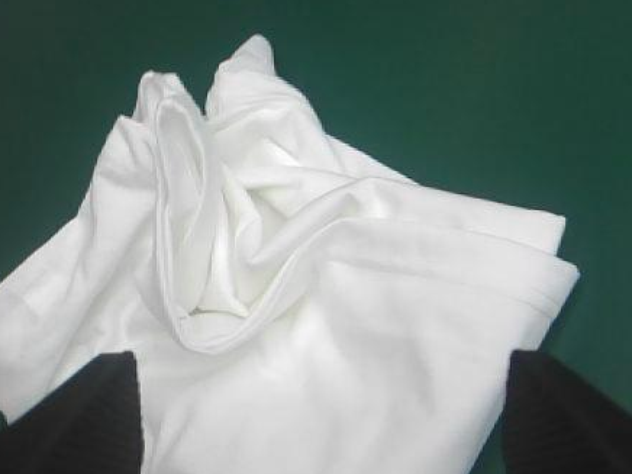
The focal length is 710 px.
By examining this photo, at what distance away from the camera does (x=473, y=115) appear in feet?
1.121

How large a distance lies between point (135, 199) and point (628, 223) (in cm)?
23.7

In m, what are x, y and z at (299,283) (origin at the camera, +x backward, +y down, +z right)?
(-0.322, 0.021, -0.007)

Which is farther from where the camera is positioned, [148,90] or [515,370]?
[148,90]

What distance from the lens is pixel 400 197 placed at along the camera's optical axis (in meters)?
0.319

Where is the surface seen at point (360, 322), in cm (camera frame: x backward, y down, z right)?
(-30.4, 3.6, 1.9)

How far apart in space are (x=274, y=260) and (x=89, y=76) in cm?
24.7

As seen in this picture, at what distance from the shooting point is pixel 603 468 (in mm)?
87

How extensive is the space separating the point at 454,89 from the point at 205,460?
0.210 m

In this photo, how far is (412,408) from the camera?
0.281 m

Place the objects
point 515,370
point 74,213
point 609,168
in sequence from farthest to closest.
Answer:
point 74,213 → point 609,168 → point 515,370

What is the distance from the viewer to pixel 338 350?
0.306 meters

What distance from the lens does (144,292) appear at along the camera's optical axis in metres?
0.342

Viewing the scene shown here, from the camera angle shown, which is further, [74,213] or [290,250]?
[74,213]

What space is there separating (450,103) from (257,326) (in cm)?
14.3

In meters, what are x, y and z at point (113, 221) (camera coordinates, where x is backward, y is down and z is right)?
(-0.377, -0.008, -0.107)

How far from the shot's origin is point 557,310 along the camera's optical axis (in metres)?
0.286

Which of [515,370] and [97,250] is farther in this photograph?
[97,250]

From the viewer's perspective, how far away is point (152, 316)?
342 millimetres

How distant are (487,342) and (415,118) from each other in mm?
128

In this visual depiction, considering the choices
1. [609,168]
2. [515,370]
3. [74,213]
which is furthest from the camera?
[74,213]

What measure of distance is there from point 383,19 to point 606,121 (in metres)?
0.135

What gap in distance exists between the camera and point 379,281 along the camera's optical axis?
30.5 centimetres
